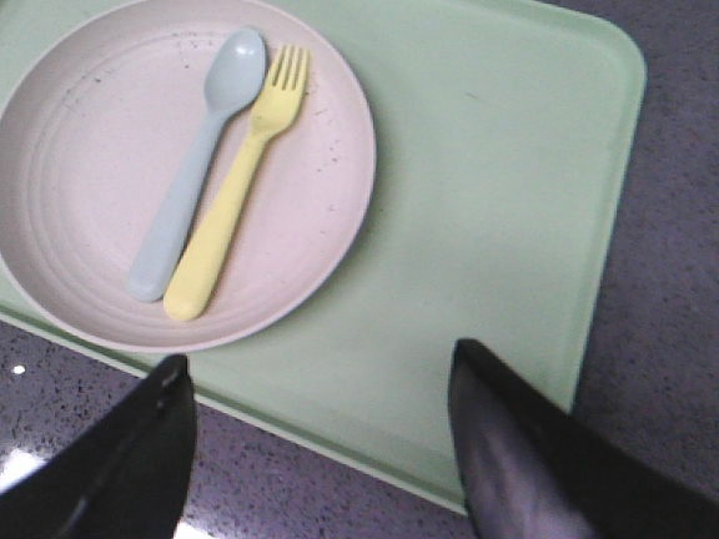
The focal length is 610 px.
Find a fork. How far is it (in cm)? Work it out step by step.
Position in the image: (276, 107)
Edge pixels: (176, 319), (303, 48)
Span in the image = √((303 - 176)² + (319 - 48)²) = 299 px
Actual span ≈ 15.9 cm
Distance = focal length · actual span / span in the image = 610 · 15.9 / 299 = 32.4 cm
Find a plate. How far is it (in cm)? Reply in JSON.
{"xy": [96, 127], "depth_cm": 33.9}
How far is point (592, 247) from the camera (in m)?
0.30
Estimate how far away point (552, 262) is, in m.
0.30
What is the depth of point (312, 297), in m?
0.31
